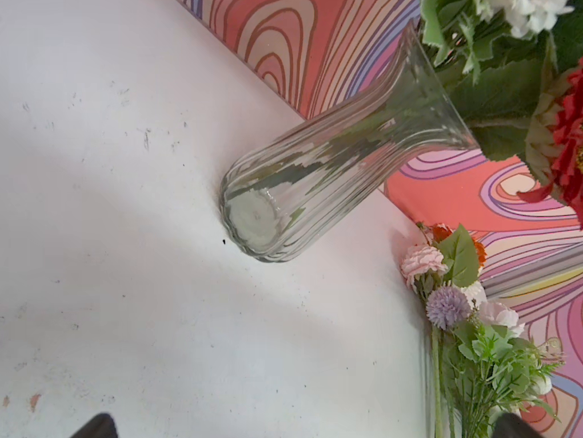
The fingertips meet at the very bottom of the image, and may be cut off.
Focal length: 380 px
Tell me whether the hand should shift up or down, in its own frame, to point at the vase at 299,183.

down

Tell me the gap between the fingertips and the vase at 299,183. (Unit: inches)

9.2 inches

